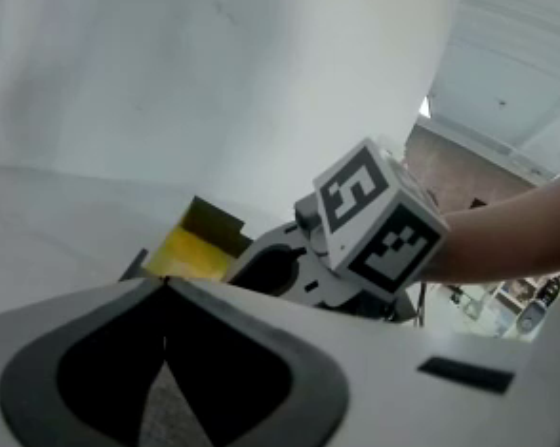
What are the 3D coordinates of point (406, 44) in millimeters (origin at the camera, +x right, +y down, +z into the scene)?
(586, -690, 1107)

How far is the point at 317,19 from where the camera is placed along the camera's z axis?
55.3 centimetres

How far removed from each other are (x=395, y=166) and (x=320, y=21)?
1.755ft

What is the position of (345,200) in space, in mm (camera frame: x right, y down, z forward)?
(46, -15, 215)

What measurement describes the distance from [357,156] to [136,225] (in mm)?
270

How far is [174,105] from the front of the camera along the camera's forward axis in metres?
0.40

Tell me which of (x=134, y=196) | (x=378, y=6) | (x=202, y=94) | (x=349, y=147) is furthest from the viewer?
(x=349, y=147)

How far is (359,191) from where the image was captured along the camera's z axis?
209 mm

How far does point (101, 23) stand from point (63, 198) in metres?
0.23

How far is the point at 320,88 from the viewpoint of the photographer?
723 mm

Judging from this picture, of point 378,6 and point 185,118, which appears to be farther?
point 378,6

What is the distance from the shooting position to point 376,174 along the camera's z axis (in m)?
0.20

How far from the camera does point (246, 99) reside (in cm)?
52.4

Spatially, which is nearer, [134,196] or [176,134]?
[134,196]

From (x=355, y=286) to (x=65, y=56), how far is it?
36.7cm

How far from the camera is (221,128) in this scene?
518 millimetres

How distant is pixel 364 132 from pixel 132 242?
109.5 centimetres

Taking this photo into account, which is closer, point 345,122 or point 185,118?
point 185,118

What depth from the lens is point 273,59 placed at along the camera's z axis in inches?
20.30

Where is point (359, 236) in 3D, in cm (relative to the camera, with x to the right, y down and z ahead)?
(4.8, 0.9, 19.0)

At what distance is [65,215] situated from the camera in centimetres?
26.6

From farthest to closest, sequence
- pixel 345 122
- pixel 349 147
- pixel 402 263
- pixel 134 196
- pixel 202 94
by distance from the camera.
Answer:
pixel 349 147
pixel 345 122
pixel 202 94
pixel 134 196
pixel 402 263

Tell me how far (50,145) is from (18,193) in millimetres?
83
